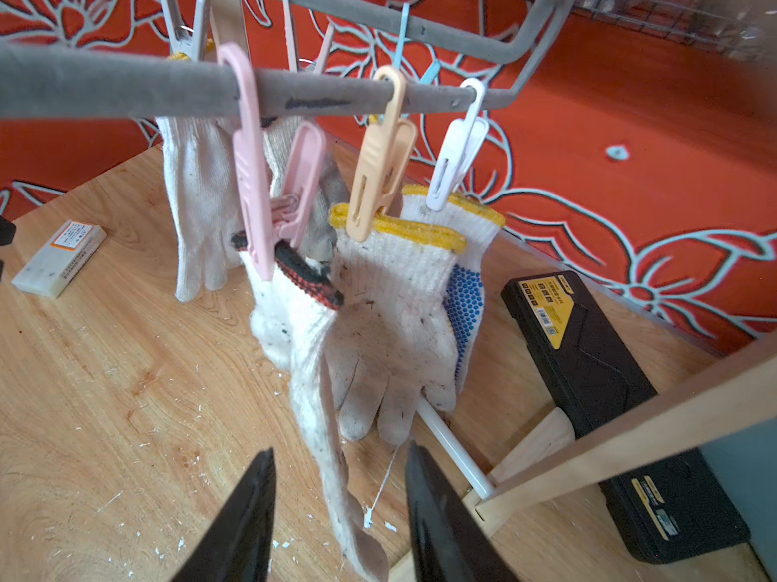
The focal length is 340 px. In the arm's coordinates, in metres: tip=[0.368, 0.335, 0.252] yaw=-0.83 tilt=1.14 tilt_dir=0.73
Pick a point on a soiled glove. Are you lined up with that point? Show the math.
Soiled glove: at (412, 346)
Going straight down, the gripper lands at: (333, 528)
Error right in the image ≈ 0.052 m
Error up in the image ≈ 0.093 m
Image right, in the arm's axes = (cos(yaw), sin(yaw)) = (cos(-0.83), sin(-0.83)) = (0.675, -0.738)
Image up, in the arm's axes = (-sin(yaw), cos(yaw)) = (0.738, 0.675)
Move = error right × image right + error up × image up = 0.052 × (0.675, -0.738) + 0.093 × (0.738, 0.675) = (0.104, 0.024) m
Target = tip + move = (0.368, 0.335) + (0.104, 0.024) = (0.472, 0.359) m
Distance to move = √(0.104² + 0.024²) = 0.107 m
Lined up (within 0.02 m)? 0.107 ≥ 0.02, so no
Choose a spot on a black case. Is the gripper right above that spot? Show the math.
Black case: at (668, 497)
Going straight down, the gripper lands at: (333, 528)
Error right in the image ≈ 0.272 m
Error up in the image ≈ 0.021 m
Image right, in the arm's axes = (cos(yaw), sin(yaw)) = (cos(-0.83), sin(-0.83)) = (0.675, -0.738)
Image up, in the arm's axes = (-sin(yaw), cos(yaw)) = (0.738, 0.675)
Move = error right × image right + error up × image up = 0.272 × (0.675, -0.738) + 0.021 × (0.738, 0.675) = (0.199, -0.187) m
Target = tip + move = (0.368, 0.335) + (0.199, -0.187) = (0.567, 0.148) m
Distance to move = √(0.199² + (-0.187)²) = 0.273 m
Lined up (within 0.02 m)? 0.273 ≥ 0.02, so no
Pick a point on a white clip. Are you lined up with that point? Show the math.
White clip: at (465, 136)
Going straight down, the gripper lands at: (333, 528)
Error right in the image ≈ 0.064 m
Error up in the image ≈ 0.147 m
Image right, in the arm's axes = (cos(yaw), sin(yaw)) = (cos(-0.83), sin(-0.83)) = (0.675, -0.738)
Image up, in the arm's axes = (-sin(yaw), cos(yaw)) = (0.738, 0.675)
Move = error right × image right + error up × image up = 0.064 × (0.675, -0.738) + 0.147 × (0.738, 0.675) = (0.152, 0.052) m
Target = tip + move = (0.368, 0.335) + (0.152, 0.052) = (0.520, 0.387) m
Distance to move = √(0.152² + 0.052²) = 0.161 m
Lined up (within 0.02 m)? 0.161 ≥ 0.02, so no
